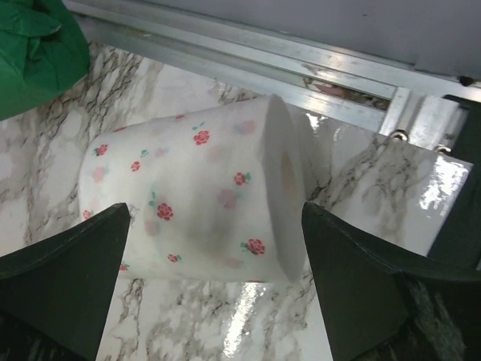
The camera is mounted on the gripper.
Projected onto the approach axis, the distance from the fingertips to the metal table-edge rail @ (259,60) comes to 16 cm.
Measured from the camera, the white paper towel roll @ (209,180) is 15 cm away.
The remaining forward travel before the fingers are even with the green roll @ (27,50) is 14 cm.
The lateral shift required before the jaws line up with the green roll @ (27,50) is 14 cm left.
